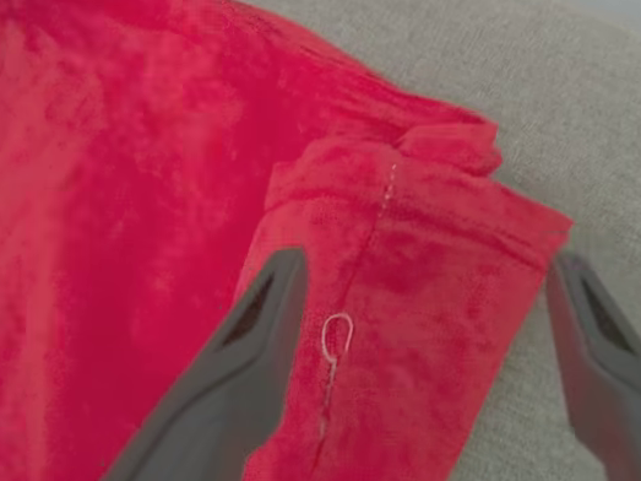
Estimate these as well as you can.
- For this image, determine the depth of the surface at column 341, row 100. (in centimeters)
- Around 21.3 centimeters.
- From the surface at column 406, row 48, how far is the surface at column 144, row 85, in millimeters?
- About 98 millimeters apart.
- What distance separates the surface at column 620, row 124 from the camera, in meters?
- Estimated at 0.210 meters.
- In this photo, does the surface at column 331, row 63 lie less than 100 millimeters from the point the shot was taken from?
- No.
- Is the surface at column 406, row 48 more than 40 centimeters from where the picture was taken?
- No.
